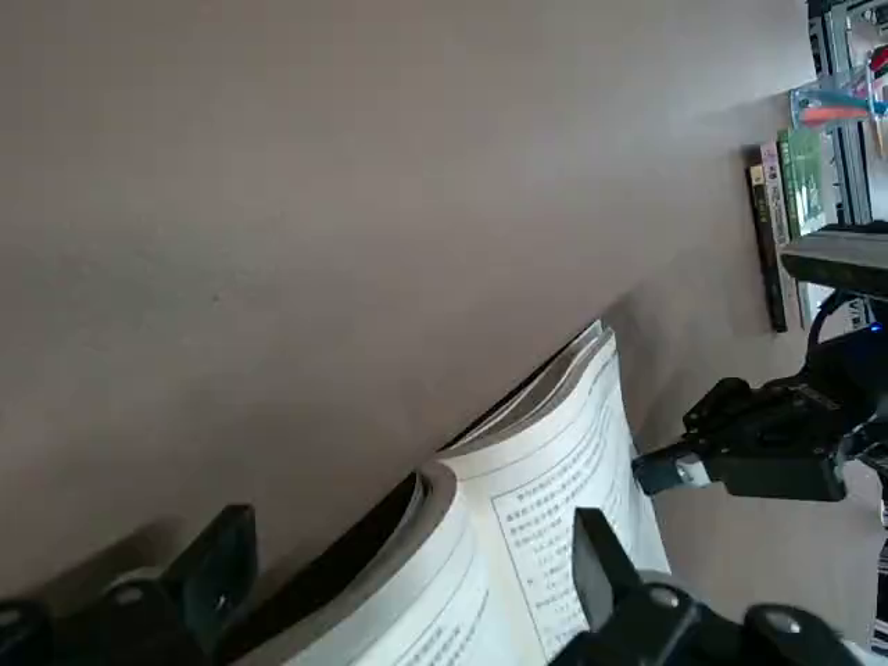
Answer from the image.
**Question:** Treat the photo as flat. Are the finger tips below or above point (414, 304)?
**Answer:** below

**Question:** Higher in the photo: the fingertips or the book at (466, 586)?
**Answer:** the fingertips

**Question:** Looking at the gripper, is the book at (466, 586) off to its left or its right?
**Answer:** right

